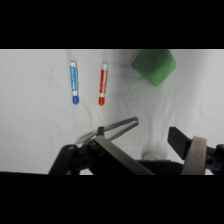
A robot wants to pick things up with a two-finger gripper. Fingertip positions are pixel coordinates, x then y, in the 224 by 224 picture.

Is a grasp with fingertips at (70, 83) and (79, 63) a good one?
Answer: No

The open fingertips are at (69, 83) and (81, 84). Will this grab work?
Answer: Yes

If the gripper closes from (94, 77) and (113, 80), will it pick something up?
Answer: Yes

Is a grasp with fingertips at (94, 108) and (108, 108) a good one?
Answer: No

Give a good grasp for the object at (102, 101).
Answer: [[96, 84], [109, 86]]

